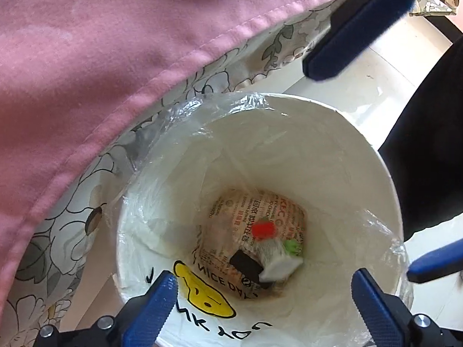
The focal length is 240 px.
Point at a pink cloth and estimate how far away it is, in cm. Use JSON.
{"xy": [109, 49], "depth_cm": 4.4}
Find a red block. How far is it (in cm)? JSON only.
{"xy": [264, 229], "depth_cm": 44.9}
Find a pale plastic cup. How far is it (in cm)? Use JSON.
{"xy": [279, 262], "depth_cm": 41.7}
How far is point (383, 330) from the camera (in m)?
0.075
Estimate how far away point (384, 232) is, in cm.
18.3
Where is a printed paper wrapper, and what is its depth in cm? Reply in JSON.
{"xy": [233, 215], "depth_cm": 44.8}
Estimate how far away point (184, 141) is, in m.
0.181
